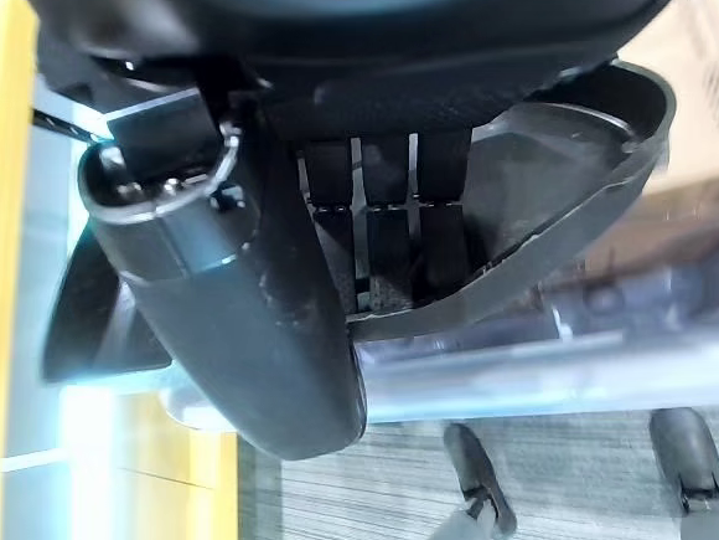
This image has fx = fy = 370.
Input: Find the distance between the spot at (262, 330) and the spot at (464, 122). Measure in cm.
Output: 5.6
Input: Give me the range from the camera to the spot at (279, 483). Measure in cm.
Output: 87.8
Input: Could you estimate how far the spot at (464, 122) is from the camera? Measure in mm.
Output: 76
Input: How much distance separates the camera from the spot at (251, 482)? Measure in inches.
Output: 36.5
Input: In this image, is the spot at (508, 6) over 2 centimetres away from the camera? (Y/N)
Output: Y
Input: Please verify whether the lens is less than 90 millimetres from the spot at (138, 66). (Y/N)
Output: Y
